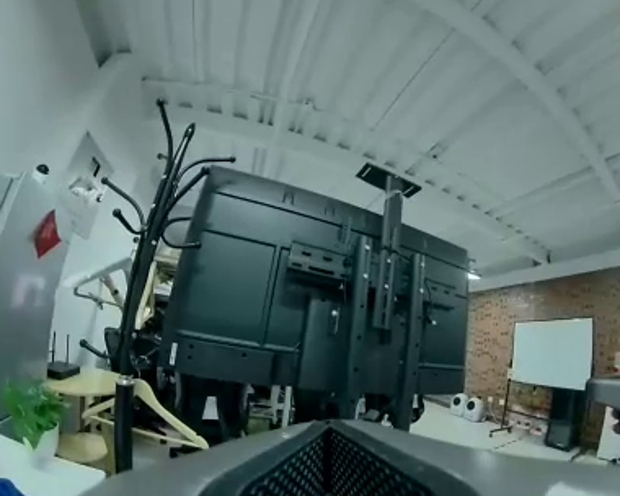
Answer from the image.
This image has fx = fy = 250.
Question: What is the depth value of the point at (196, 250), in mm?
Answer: 733 millimeters

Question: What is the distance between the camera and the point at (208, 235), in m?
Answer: 0.756 meters

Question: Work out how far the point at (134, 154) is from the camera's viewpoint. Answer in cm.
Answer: 196.7 centimeters

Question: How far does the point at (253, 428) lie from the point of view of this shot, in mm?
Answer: 2040 millimeters

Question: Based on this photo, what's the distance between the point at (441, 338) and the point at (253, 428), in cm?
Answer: 218.6 centimeters

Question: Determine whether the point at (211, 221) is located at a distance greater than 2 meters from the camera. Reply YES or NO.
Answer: NO

